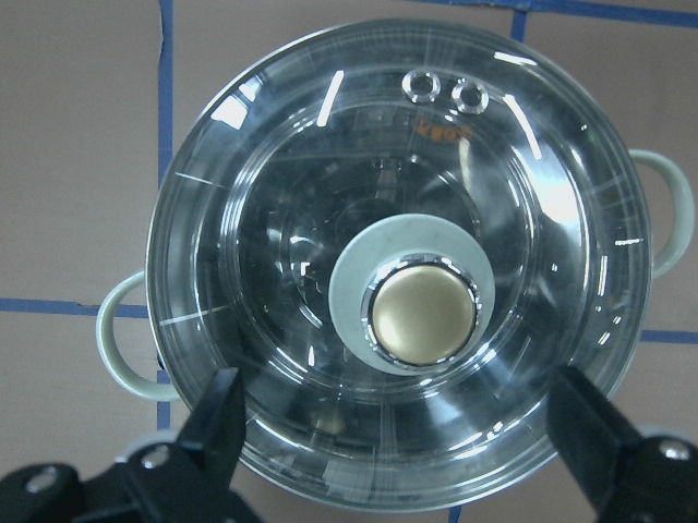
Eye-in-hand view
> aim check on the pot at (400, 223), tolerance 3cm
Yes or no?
No.
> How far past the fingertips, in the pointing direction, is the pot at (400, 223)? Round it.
2in.
